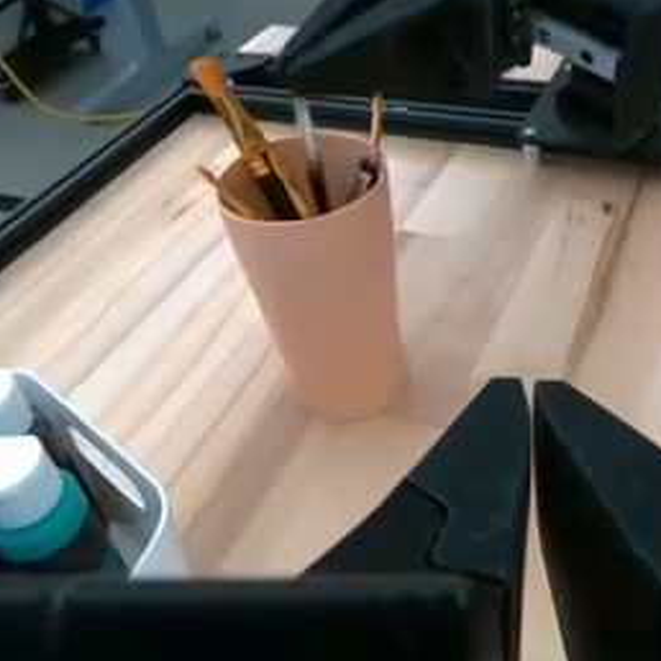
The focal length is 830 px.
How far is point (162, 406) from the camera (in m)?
0.448
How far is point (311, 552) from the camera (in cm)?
36.8
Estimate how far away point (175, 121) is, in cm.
70.5
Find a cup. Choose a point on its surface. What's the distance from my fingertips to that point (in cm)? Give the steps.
Where the fingertips would meet: at (532, 424), depth ≈ 11.0 cm
Cup: at (321, 262), depth ≈ 35.6 cm
Forward = object depth − fingertip depth = 35.6 − 11.0 = 24.6 cm
Right of the fingertips ≈ -6.7 cm
Down from the fingertips ≈ -2.6 cm
Total distance = √(forward² + right² + down²) = √(24.6² + (-6.7)² + (-2.6)²) = 25.6 cm
